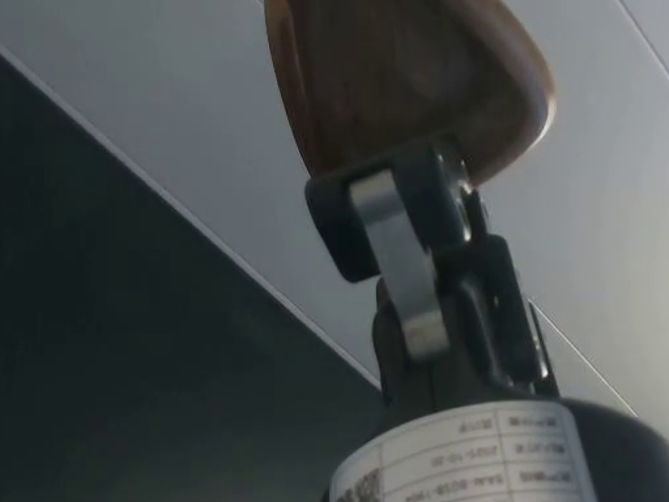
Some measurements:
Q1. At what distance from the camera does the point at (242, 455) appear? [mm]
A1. 1164 millimetres

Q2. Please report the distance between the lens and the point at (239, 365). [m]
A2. 1.205 metres

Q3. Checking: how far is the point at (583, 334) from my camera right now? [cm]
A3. 126.5 centimetres

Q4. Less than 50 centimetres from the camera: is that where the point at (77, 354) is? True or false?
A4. false

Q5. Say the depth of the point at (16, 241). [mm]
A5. 1035 millimetres

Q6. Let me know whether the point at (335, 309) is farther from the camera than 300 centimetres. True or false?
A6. false

